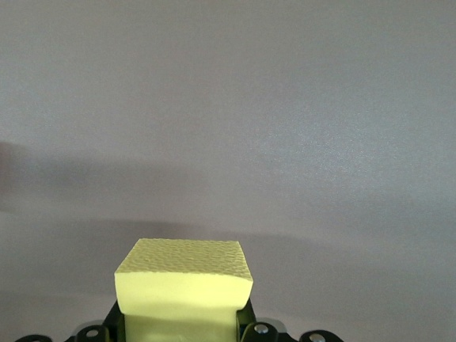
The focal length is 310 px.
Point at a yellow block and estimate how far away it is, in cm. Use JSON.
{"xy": [182, 289], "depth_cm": 12.4}
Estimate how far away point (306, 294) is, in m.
0.274
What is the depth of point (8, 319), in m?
0.273
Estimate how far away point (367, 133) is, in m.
0.260
